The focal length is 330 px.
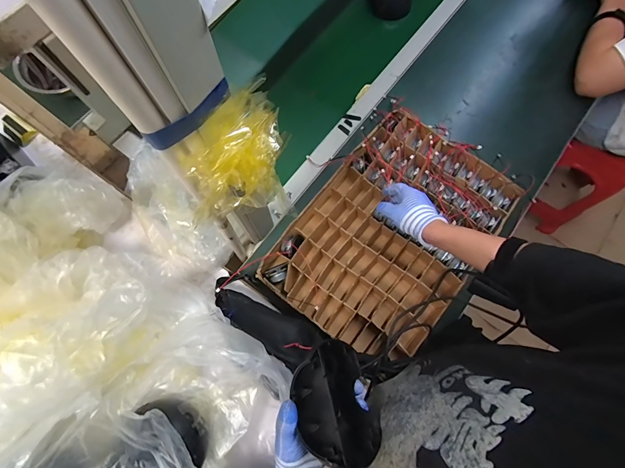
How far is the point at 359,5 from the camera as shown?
0.821m

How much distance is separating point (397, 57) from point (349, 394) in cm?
73.2

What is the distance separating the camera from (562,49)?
32.87 inches

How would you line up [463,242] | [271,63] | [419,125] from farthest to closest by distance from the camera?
[271,63] > [419,125] > [463,242]

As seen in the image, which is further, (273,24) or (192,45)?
(273,24)

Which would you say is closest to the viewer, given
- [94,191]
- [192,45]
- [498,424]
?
[192,45]

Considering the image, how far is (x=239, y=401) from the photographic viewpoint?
53.5 cm

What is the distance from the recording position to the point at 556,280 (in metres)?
0.394

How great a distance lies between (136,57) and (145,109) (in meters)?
0.040

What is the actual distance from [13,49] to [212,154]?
12.9cm

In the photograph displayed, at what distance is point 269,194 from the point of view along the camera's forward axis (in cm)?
32.3

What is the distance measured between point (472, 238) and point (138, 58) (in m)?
0.445

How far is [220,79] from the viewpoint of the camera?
24.8 cm

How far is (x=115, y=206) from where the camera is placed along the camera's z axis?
62.0 cm

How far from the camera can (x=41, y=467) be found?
0.403 meters

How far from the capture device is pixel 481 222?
63.4cm

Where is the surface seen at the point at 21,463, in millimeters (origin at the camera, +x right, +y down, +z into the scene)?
(-325, 257, 363)

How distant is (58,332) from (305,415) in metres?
0.301

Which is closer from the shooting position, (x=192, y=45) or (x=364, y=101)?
(x=192, y=45)

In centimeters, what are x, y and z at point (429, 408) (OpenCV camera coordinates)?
(12.0, 18.1, 33.6)

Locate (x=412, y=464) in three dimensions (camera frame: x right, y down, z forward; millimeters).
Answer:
(91, 210, 296)

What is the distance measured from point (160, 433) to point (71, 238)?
373mm

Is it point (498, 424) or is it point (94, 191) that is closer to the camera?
point (498, 424)
